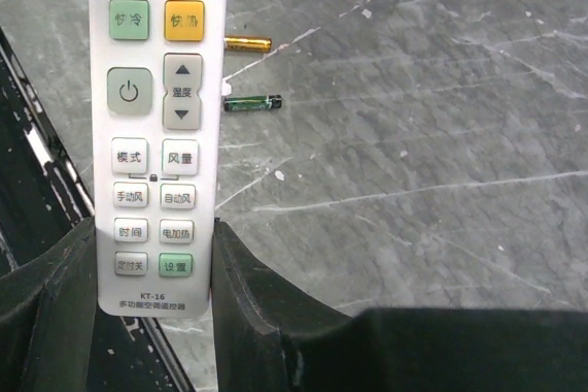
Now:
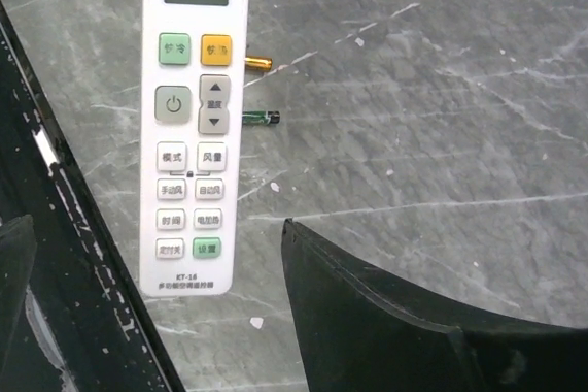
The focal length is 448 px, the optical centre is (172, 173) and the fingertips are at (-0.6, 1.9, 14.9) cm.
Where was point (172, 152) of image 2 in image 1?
[129, 151]
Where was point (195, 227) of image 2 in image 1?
[160, 240]
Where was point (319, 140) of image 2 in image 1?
[326, 123]
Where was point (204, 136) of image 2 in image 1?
[170, 132]
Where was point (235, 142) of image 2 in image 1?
[211, 138]
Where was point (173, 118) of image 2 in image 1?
[129, 109]
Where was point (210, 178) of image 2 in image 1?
[179, 184]
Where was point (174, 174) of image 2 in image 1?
[134, 177]
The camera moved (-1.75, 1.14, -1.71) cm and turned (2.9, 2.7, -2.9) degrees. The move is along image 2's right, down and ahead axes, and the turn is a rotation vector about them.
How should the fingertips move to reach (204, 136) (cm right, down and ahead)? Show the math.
Same point in image 1: (170, 132)
Lens distortion: small
Corrected for the turn = (170, 132) rotated by (-2.9, -2.7, 2.9) degrees = (150, 154)
Disparity in x = 150 - 204 = -54 px
Pixels from centre = 150 - 172 = -22 px
Depth = (focal length * move right - pixels from centre * move ahead) / disparity = (448 * (-1.75) - (-22) * (-1.71)) / (-54) = (-784 - 37.62) / (-54) = -821.62 / (-54) = 15.2 cm
Right of the camera = (x - centre x) * depth / focal length = (204 - 172) * 15.2 / 448 = 1.1 cm
Down from the camera = (y - centre y) * depth / focal length = (136 - 173) * 15.2 / 448 = -1.3 cm
From the fingertips = (right, down, depth) - fingertips = (1.1, -1.3, 15.2) - (-0.6, 1.9, 14.9) = (1.7, -3.2, 0.3) cm
Between the fingers? no
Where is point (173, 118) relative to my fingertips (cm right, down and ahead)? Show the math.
Same point in image 1: (129, 109)
Lens distortion: small
Corrected for the turn = (129, 109) rotated by (-2.9, -2.7, 2.9) degrees = (111, 129)
Disparity in x = 111 - 173 = -62 px
Pixels from centre = 111 - 172 = -61 px
Depth = (focal length * move right - pixels from centre * move ahead) / disparity = (448 * (-1.75) - (-61) * (-1.71)) / (-62) = (-784 - 104.31) / (-62) = -888.31 / (-62) = 14.3 cm
Right of the camera = (x - centre x) * depth / focal length = (173 - 172) * 14.3 / 448 = 0.0 cm
Down from the camera = (y - centre y) * depth / focal length = (118 - 173) * 14.3 / 448 = -1.8 cm
From the fingertips = (right, down, depth) - fingertips = (0.0, -1.8, 14.3) - (-0.6, 1.9, 14.9) = (0.6, -3.7, -0.6) cm
Between the fingers? no
